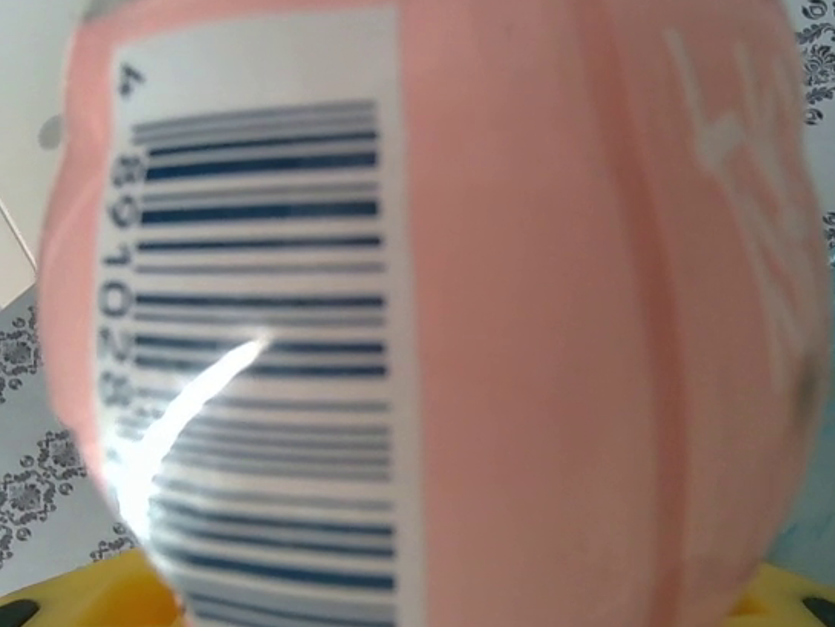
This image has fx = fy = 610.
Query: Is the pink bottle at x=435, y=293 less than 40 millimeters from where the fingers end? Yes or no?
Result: no
